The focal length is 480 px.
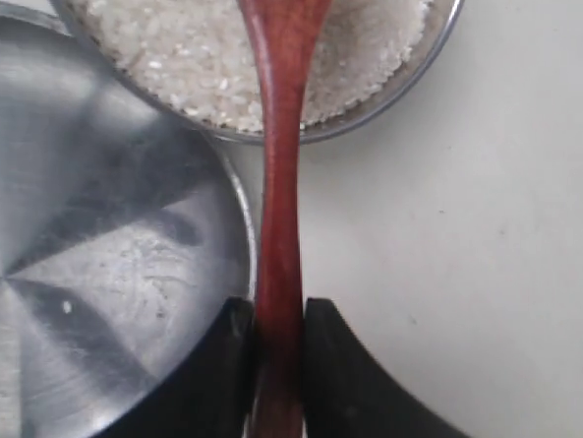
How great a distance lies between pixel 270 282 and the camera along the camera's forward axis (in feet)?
0.333

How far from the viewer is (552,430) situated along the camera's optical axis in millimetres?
342

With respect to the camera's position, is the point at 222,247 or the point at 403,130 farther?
the point at 403,130

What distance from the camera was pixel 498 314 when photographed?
294 millimetres

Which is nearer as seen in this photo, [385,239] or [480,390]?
[385,239]

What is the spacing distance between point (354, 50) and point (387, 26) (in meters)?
0.015

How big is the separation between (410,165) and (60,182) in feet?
0.526

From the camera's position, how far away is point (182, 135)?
0.610 feet

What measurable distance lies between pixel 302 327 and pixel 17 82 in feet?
0.447

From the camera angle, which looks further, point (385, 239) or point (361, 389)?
point (385, 239)

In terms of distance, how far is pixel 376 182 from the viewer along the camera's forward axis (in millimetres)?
240

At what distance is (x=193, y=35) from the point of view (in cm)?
13.5

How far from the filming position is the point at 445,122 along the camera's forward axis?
24.6 centimetres

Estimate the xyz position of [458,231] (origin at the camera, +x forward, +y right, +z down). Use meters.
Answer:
(0.267, 0.091, 0.007)

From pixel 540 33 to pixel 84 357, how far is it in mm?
270

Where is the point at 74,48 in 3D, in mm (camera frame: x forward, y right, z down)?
(164, -74, -58)

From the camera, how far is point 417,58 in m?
0.162

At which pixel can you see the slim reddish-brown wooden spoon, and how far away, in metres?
[276, 185], 0.101 metres
